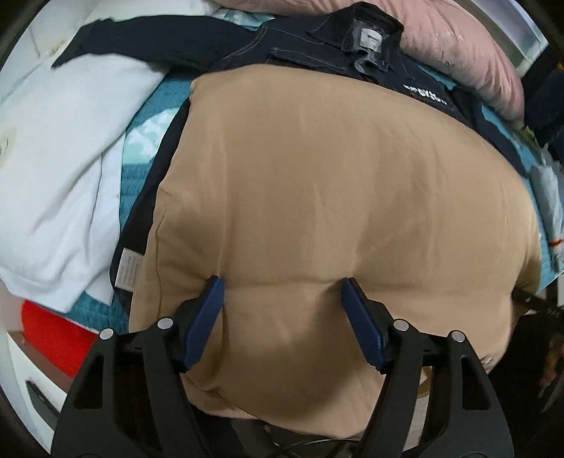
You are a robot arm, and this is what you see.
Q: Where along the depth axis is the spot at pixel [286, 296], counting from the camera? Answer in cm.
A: 10.8 cm
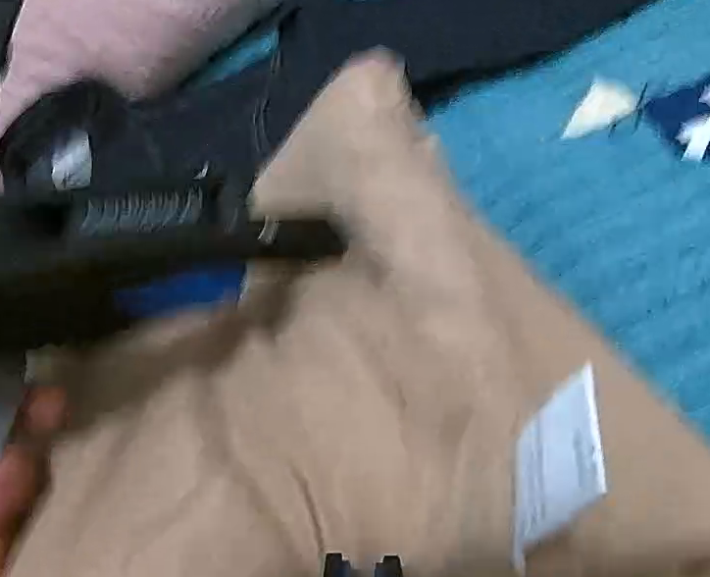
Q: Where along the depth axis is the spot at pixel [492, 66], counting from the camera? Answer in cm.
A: 29.4 cm
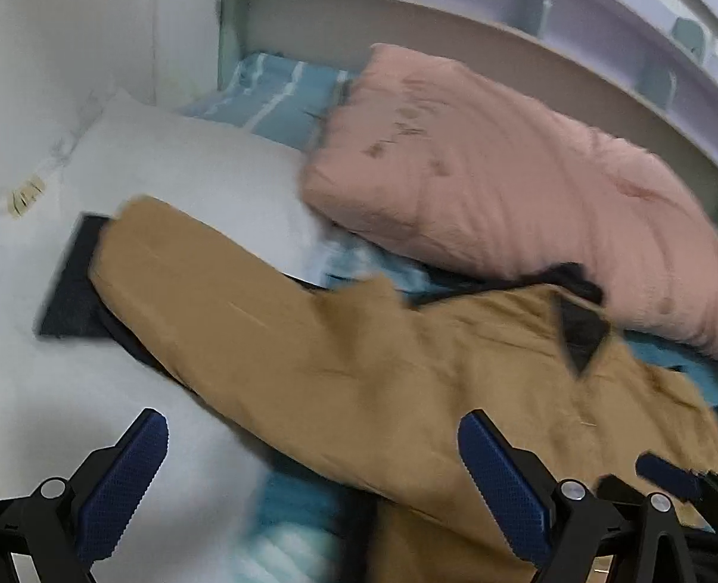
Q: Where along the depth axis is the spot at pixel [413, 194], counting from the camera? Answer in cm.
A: 39.4 cm
